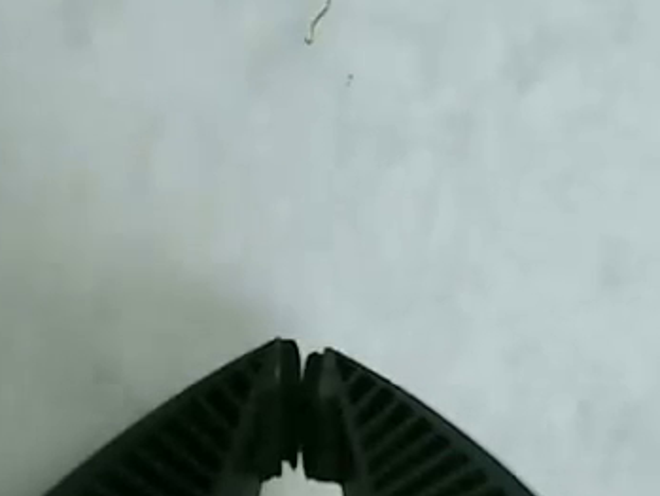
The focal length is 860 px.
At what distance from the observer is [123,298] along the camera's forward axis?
0.15m

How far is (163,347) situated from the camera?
146mm

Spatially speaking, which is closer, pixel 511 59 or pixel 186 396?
pixel 186 396

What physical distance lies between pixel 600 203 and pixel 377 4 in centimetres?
5.6

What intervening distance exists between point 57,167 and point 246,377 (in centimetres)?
5.5

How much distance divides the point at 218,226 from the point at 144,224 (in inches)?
0.50

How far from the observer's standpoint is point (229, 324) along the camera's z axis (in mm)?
148

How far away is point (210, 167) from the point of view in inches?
5.96

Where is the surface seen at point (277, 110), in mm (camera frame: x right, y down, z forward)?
(-10, -25, 154)

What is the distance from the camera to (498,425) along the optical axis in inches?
6.06

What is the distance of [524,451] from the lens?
15.4 centimetres

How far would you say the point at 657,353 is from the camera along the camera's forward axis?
0.16 meters

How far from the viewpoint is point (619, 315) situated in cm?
16.0

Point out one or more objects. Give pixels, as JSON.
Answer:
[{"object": "tiny thread", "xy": [320, 4]}]

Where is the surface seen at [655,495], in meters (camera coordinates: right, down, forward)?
(0.059, 0.045, 0.158)

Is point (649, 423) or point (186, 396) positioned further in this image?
point (649, 423)
